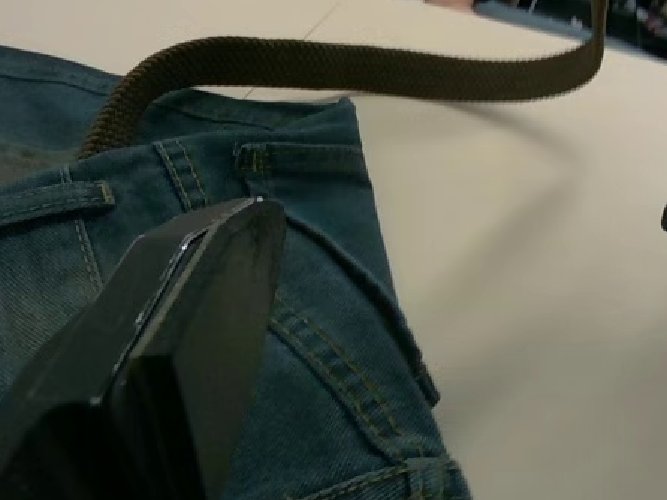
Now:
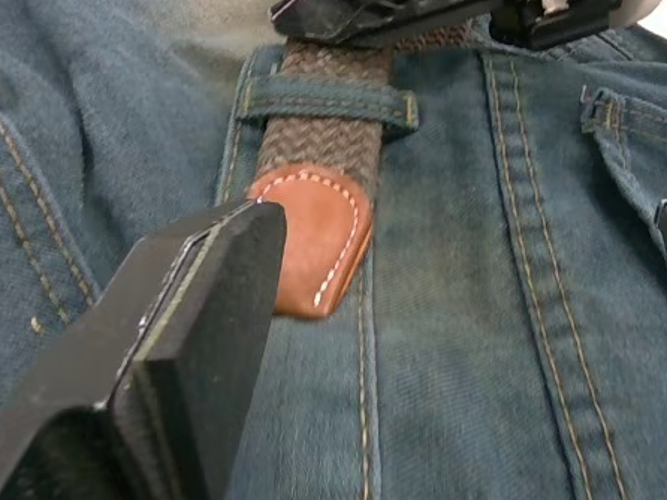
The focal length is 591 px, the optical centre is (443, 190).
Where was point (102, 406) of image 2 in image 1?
on the gripper
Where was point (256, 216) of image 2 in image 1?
on the gripper
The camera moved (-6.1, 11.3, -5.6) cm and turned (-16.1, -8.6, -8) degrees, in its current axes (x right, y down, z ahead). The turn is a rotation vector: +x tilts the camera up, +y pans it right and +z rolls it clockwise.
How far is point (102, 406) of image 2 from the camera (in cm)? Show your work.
Match in image 1: it moves with the camera, so can't triangulate
Estimated depth ≈ 5.3 cm
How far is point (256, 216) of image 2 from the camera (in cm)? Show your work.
Match in image 1: it moves with the camera, so can't triangulate
Estimated depth ≈ 8.6 cm
